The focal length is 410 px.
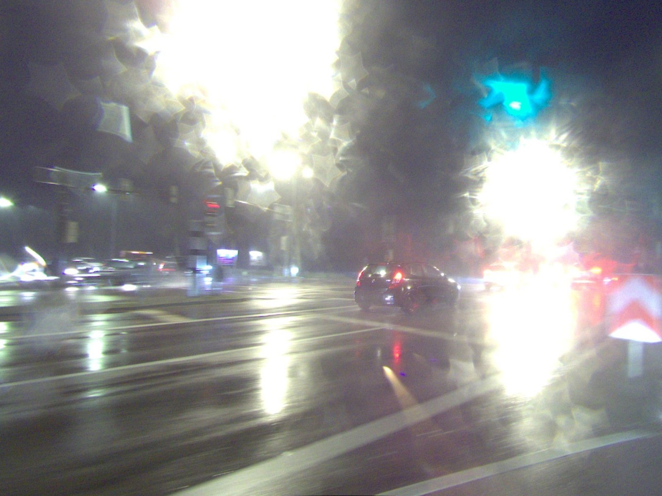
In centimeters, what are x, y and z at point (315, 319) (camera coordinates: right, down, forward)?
(-34, 157, 931)

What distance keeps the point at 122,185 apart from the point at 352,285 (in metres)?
20.7

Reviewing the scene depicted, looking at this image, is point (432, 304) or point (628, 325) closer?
point (628, 325)

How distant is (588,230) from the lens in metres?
5.07

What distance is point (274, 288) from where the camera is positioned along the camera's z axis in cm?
1877

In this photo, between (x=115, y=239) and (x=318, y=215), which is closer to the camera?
(x=318, y=215)

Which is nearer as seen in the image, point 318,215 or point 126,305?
point 126,305

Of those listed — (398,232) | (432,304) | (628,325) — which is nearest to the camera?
(628,325)

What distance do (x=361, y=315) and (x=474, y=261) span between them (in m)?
3.25

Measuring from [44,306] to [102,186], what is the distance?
16390 millimetres

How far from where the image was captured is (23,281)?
21.7 m

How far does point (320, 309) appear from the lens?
11.3 m

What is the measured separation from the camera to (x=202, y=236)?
561 inches

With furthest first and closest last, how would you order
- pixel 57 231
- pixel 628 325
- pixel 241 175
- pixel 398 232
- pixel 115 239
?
pixel 115 239 > pixel 57 231 > pixel 241 175 > pixel 398 232 > pixel 628 325

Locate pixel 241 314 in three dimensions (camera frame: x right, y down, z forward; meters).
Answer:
(-2.20, 1.59, 10.17)

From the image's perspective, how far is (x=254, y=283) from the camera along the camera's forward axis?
74.0 ft

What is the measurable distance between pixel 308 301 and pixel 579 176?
969 centimetres

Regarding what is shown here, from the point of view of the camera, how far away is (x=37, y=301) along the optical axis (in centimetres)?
1151

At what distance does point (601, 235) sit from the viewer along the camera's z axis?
5081 millimetres

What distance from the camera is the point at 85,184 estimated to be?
24.0 meters

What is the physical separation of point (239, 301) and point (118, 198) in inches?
679

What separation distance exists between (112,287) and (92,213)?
185ft

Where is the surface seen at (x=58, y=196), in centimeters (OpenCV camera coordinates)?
(-1487, -270, 2296)
